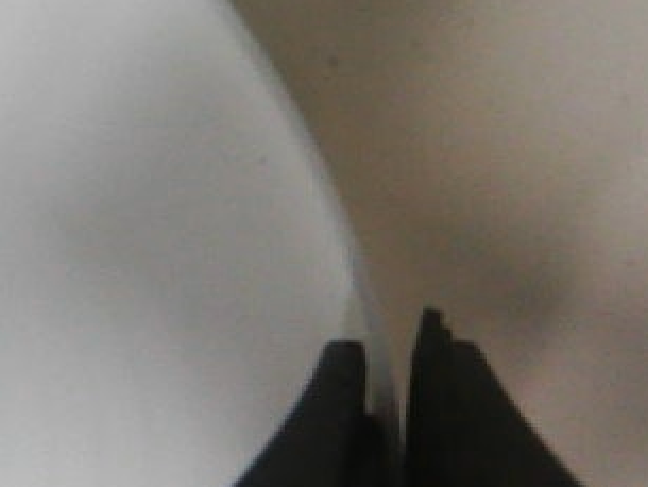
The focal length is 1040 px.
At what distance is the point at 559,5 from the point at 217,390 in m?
0.073

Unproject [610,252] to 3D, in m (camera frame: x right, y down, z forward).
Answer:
(0.040, 0.001, 0.143)

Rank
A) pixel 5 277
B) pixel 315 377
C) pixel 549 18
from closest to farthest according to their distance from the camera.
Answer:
pixel 315 377, pixel 549 18, pixel 5 277

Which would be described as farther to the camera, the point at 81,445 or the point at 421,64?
the point at 81,445

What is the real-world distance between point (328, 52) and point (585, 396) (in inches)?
2.39

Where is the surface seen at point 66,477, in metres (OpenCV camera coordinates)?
(-0.038, 0.035, 0.163)

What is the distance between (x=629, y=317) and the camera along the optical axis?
0.144 m

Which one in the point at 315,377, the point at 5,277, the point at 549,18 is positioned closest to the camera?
the point at 315,377

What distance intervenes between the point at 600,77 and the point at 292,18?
43 mm

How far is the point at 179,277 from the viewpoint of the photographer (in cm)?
15.1

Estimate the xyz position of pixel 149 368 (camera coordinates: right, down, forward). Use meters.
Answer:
(-0.025, 0.018, 0.156)

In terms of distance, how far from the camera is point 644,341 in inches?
5.69

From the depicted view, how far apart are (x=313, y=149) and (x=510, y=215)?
0.095 feet

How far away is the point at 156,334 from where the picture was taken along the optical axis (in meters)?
0.154

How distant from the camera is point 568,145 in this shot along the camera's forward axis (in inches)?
5.53

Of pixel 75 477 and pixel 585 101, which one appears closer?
pixel 585 101

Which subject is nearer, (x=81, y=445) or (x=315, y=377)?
(x=315, y=377)

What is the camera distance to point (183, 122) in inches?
5.74

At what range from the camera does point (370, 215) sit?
0.479ft

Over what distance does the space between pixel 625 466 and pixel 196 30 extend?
8.6 centimetres

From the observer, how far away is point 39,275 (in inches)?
6.16

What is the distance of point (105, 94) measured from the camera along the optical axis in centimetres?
14.7
